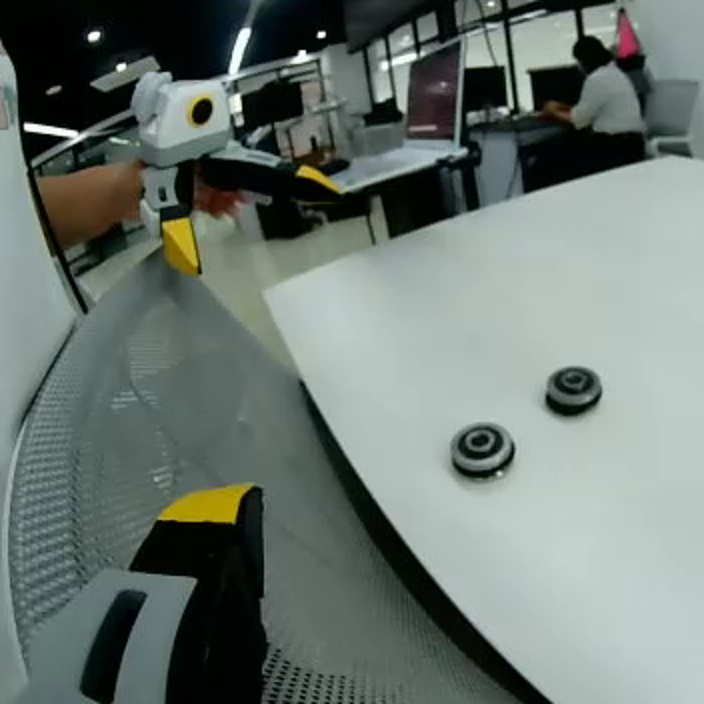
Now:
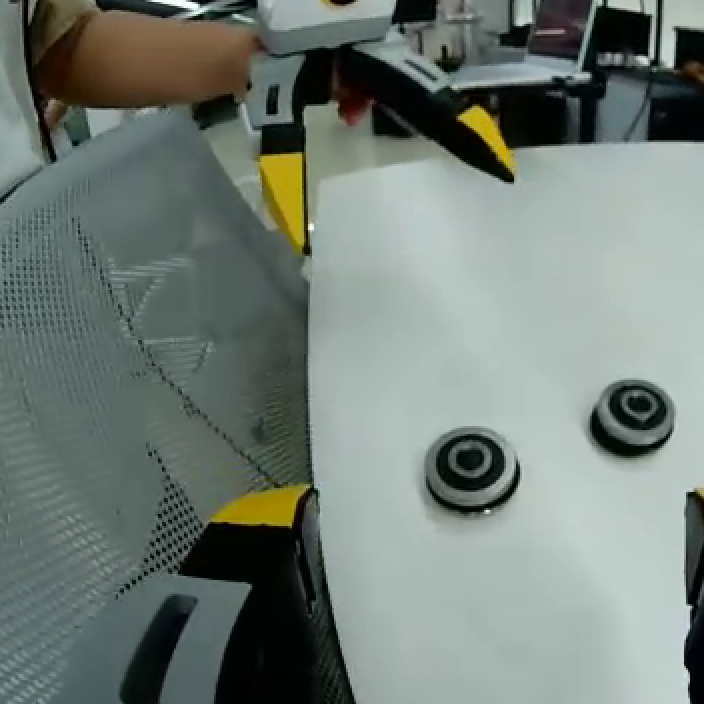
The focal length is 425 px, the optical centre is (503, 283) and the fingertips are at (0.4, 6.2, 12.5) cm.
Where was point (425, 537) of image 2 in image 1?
[466, 501]
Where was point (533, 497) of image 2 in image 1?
[527, 457]
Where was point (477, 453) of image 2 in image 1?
[483, 436]
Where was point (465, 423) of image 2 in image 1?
[468, 422]
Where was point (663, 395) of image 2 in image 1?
[588, 370]
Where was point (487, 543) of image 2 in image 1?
[510, 497]
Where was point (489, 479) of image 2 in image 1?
[495, 450]
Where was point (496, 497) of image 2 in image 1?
[503, 460]
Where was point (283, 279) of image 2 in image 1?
[277, 366]
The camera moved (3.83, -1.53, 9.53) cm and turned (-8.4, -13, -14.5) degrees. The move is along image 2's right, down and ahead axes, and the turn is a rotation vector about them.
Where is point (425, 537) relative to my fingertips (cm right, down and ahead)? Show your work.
In image 1: (466, 501)
Lens distortion: too large to triangulate
Depth by eye ≈ 16.4 cm
Right of the camera ≈ -3.5 cm
Down from the camera ≈ 11.4 cm
Offset = (right, down, depth) - fingertips = (-3.5, 11.4, 16.4) - (0.4, 6.2, 12.5) = (-3.9, 5.2, 3.9) cm
Between the fingers? no
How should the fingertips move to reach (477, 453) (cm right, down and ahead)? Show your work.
In image 1: (483, 436)
Lens distortion: small
Corrected for the turn = (483, 436) rotated by (8.4, 13, 14.5) degrees = (549, 372)
Parallax in y = 372 - 453 = -81 px
Pixels from centre = 372 - 283 = 89 px
Depth = (focal length * move down - pixels from centre * move ahead) / parallax = (425 * (-1.53) - 89 * 9.53) / (-81) = (-650.25 - 848.17) / (-81) = -1498.42 / (-81) = 18.5 cm
Right of the camera ≈ -1.2 cm
Down from the camera ≈ 7.8 cm
Offset = (right, down, depth) - fingertips = (-1.2, 7.8, 18.5) - (0.4, 6.2, 12.5) = (-1.6, 1.6, 6.0) cm
Between the fingers? no
